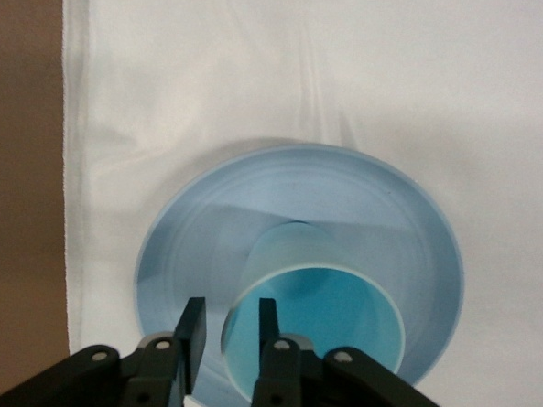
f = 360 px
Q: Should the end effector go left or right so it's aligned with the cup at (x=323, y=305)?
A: Right
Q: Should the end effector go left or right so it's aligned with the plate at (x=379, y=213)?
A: Right
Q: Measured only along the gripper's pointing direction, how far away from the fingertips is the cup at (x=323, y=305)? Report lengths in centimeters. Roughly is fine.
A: 5 centimeters
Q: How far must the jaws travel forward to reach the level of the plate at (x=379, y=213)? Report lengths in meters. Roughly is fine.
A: 0.05 meters
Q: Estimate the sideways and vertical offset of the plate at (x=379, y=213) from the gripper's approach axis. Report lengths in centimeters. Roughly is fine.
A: 9 centimeters right, then 5 centimeters up
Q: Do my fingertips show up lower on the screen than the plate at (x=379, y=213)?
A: Yes
